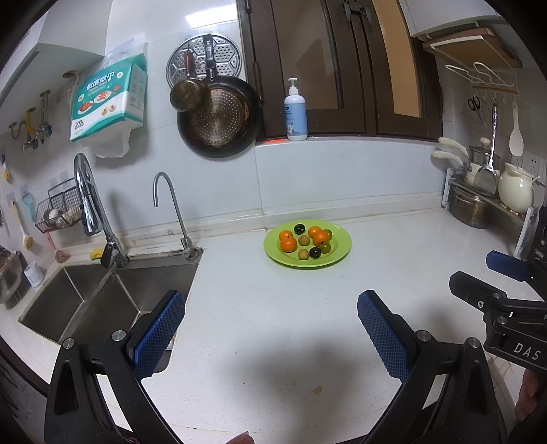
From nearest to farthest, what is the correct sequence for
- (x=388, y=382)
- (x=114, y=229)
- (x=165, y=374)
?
(x=388, y=382) → (x=165, y=374) → (x=114, y=229)

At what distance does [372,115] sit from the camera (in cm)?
55.6

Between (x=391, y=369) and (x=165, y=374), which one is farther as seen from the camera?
(x=165, y=374)

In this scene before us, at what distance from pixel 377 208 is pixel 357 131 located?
0.846ft

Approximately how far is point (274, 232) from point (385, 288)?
12.55 inches

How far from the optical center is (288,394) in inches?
8.45

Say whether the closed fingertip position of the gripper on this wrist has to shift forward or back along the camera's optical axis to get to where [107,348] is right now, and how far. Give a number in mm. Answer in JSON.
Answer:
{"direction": "back", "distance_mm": 77}

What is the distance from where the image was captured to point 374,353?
0.25 metres

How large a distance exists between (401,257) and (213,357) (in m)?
0.45

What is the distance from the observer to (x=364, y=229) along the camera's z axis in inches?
22.13

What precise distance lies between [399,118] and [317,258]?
577 mm

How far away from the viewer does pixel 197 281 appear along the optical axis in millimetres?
444

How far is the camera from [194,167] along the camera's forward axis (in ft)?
1.78

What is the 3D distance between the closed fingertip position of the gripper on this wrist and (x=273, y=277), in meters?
0.31

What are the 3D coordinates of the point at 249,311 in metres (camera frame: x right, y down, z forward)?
(-0.039, 0.143, 0.359)

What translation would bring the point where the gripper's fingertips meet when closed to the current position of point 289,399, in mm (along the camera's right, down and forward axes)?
(24, 183, 77)

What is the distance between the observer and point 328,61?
48.4 cm

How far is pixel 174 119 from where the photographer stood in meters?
0.47

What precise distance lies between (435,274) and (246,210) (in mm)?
532

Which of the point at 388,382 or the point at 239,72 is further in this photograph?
the point at 239,72

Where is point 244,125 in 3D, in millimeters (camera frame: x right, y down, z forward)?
(-65, -258, 464)

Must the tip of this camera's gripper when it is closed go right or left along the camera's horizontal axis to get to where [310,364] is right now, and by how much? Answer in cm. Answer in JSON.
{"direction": "right", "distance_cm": 5.6}

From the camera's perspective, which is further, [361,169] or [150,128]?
[361,169]

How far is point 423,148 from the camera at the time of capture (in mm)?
544

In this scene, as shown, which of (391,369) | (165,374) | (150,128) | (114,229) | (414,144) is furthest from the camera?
(114,229)

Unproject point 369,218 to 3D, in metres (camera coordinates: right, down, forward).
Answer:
(0.312, -0.041, 0.615)

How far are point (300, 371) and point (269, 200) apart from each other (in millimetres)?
464
